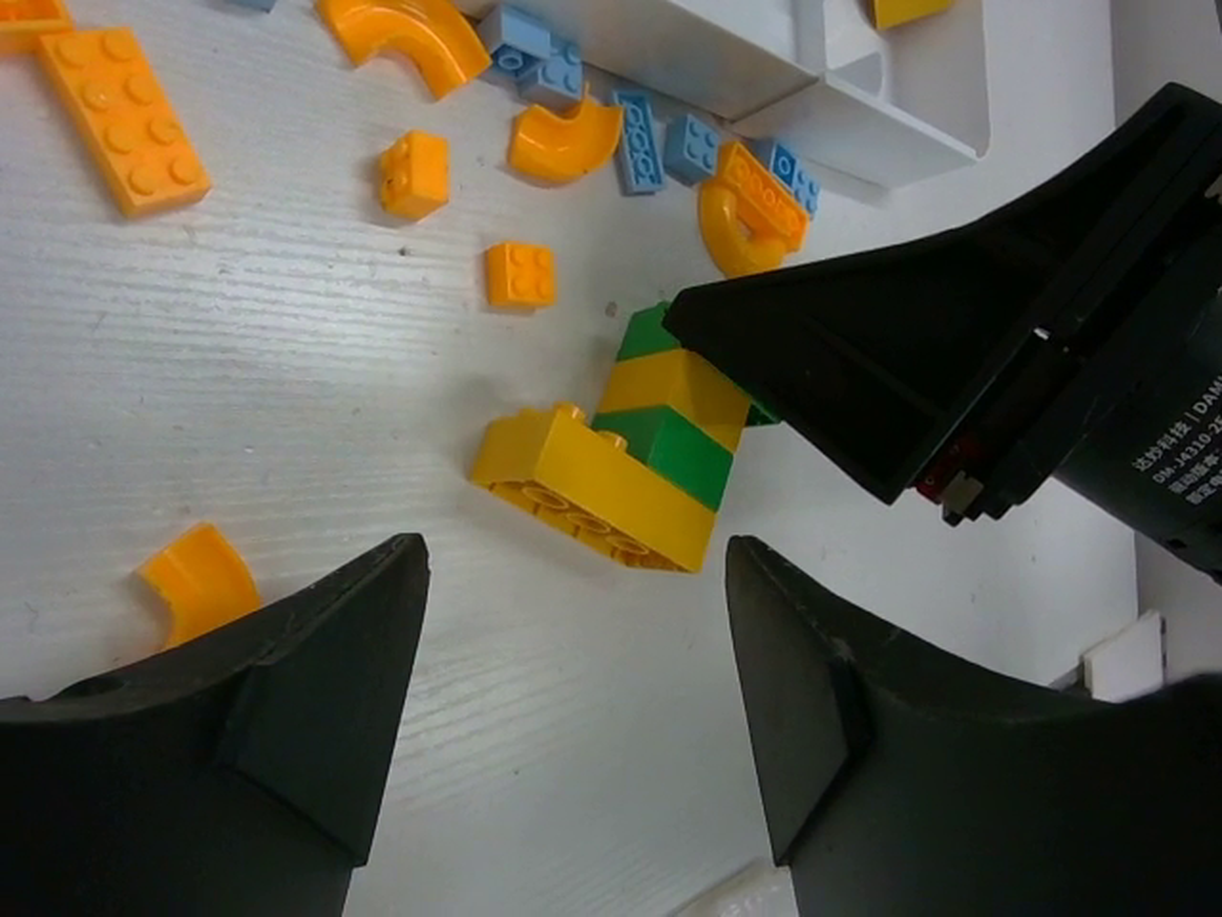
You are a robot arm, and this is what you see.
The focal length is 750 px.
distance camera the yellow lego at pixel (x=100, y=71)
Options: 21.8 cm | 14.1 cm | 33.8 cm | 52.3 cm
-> 14.1 cm
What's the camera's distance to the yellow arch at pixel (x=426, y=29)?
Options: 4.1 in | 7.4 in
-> 7.4 in
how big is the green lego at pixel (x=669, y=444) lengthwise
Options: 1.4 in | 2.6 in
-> 1.4 in
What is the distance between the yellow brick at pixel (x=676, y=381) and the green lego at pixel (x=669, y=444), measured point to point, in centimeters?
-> 1.8 cm
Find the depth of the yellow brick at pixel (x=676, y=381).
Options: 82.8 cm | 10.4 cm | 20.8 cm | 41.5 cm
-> 20.8 cm
